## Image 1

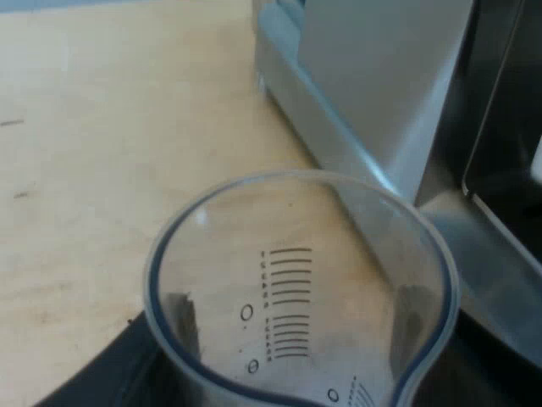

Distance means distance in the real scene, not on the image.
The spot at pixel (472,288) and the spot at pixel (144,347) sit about twelve centimetres from each other.
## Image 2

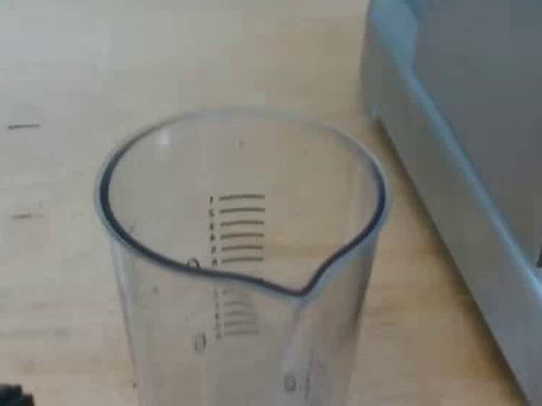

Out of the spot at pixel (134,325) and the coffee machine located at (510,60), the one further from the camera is the coffee machine located at (510,60).
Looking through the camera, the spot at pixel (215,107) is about forty centimetres away.
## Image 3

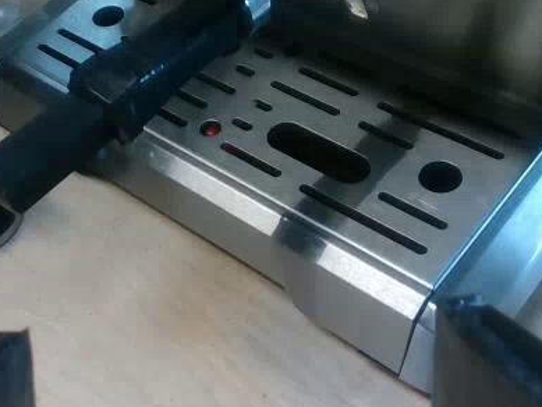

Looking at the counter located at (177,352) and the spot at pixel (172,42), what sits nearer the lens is the spot at pixel (172,42).
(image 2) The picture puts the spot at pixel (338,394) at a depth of eighteen centimetres.
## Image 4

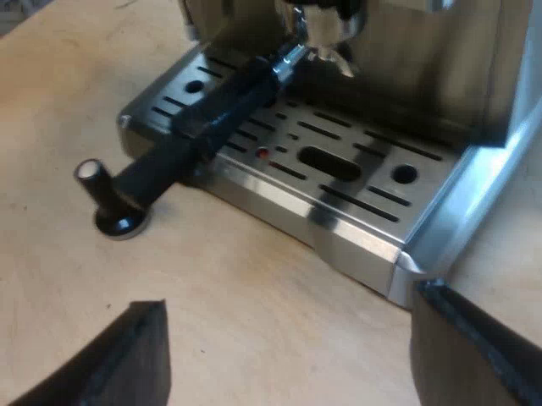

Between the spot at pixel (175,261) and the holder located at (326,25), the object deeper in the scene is the spot at pixel (175,261).
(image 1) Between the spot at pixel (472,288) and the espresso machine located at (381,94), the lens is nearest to the spot at pixel (472,288).
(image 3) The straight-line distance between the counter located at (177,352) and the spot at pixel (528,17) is twenty-two centimetres.
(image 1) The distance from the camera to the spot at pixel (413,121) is nineteen centimetres.
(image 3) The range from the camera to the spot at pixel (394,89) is forty-three centimetres.
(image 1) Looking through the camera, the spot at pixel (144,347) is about nine centimetres away.
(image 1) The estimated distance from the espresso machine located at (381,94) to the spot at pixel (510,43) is five centimetres.
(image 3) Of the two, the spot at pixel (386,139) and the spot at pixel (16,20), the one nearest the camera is the spot at pixel (386,139).
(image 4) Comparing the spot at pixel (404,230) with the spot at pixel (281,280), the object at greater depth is the spot at pixel (281,280).
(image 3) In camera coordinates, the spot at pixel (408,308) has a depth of thirty-five centimetres.
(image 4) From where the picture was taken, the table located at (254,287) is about forty-one centimetres away.
